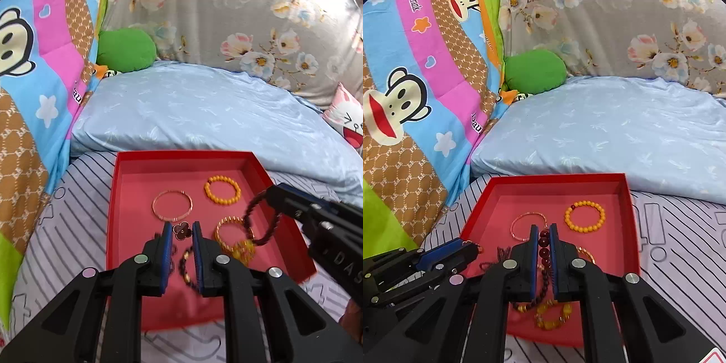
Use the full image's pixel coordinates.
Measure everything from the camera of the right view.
Of the pair the spot at [606, 126] and the spot at [432, 132], the one farther out is the spot at [606, 126].
The spot at [448, 235] sits 29 centimetres from the camera.
In the depth comparison of the spot at [565, 187] and the spot at [625, 197], the closer one is the spot at [625, 197].
The spot at [656, 71] has a depth from the camera of 65 centimetres.
The distance from the spot at [432, 132] to the spot at [565, 187] is 32 centimetres.
The range from the camera to the spot at [609, 219] is 25 centimetres.
The segment joining the spot at [656, 71] and the spot at [609, 219] has a length of 93 centimetres.
